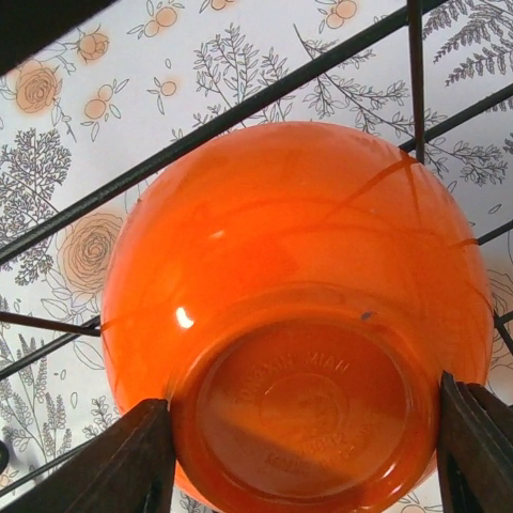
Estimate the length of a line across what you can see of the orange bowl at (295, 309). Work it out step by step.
True span: about 9.2 cm
Edge pixels: (103, 316), (491, 316)
Span in the image = 491 - 103 = 388 px
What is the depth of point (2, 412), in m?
0.216
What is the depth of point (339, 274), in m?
0.089
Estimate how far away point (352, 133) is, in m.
0.117
